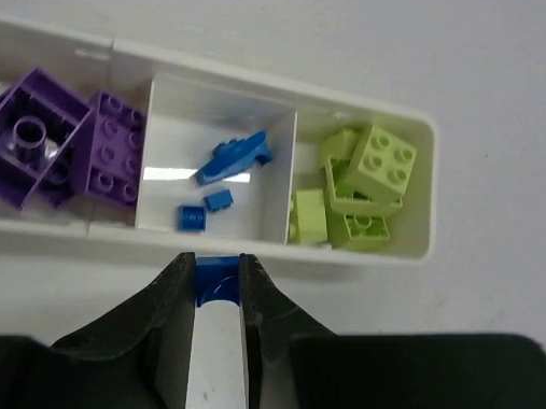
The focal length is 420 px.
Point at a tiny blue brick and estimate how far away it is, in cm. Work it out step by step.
Position in the image: (218, 200)
Edge pixels: (206, 205), (232, 196)
Size in the image = √((232 − 206)² + (205 − 196)²) = 28 px
True size ≈ 1.7 cm
Depth = focal length × true size ÷ size in the image = 420 × 1.7 ÷ 28 = 25.5 cm
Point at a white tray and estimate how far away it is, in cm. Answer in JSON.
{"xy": [198, 102], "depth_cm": 25.6}
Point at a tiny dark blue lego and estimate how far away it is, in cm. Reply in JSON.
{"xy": [234, 156], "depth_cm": 24.9}
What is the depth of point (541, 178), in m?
0.380
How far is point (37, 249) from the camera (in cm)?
24.4
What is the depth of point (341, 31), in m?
0.321
